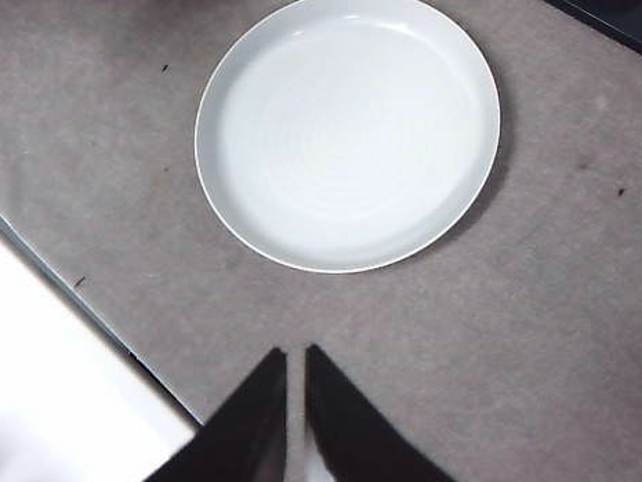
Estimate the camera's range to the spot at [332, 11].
40.7 cm.
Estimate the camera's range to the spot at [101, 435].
37.4 cm.
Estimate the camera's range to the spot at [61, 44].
45.3 cm.
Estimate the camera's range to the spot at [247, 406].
9.6 cm.
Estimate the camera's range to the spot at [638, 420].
32.8 cm.
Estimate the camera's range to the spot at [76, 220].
41.4 cm.
